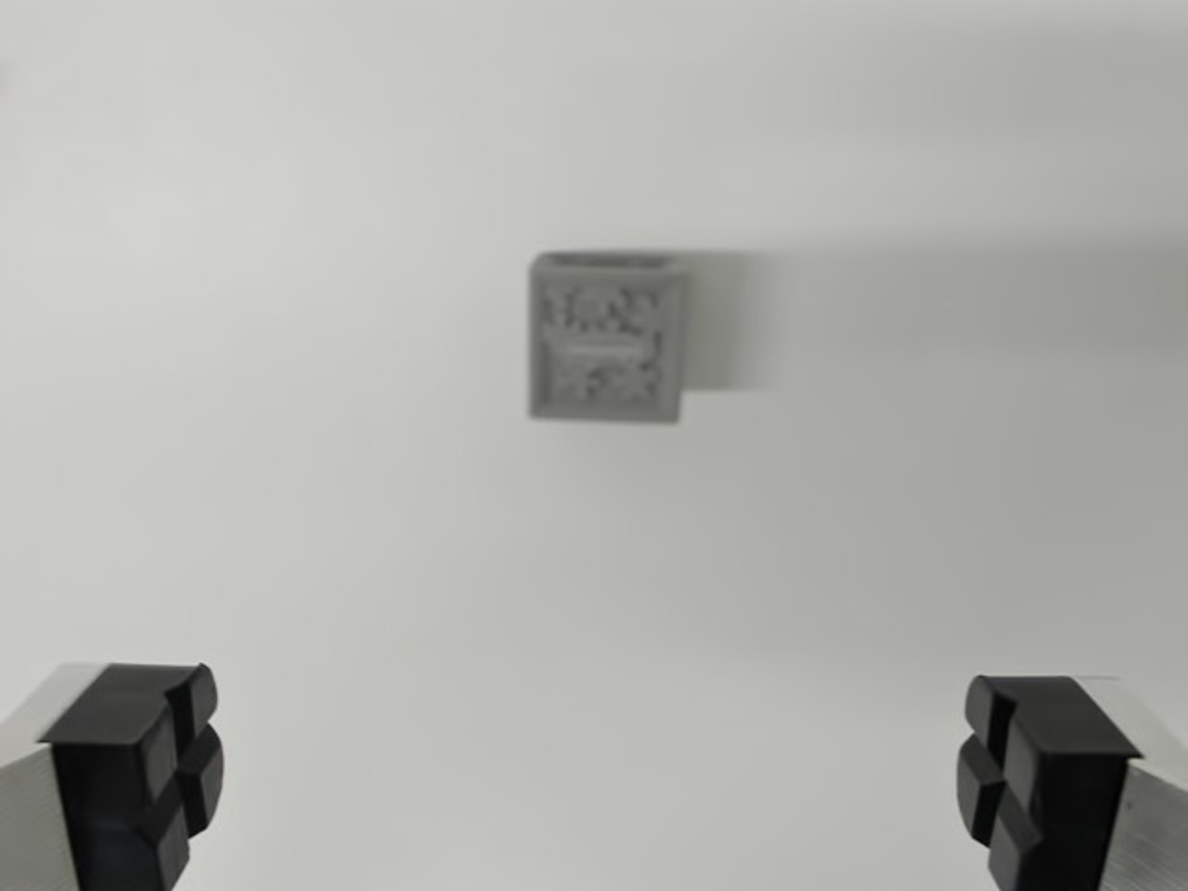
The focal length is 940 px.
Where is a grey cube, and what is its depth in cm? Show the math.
Pixel: (607, 310)
Endpoints: (531, 333), (683, 339)
Size in pixels = sqrt((683 - 531)**2 + (339 - 333)**2) = 152 px
Physical size ~ 5.3 cm
Depth = focal length * physical size / size in pixels = 940 * 5.3 / 152 = 32.8 cm
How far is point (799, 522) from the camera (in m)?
0.398
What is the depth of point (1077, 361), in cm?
37.8
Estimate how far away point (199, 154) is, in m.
0.359
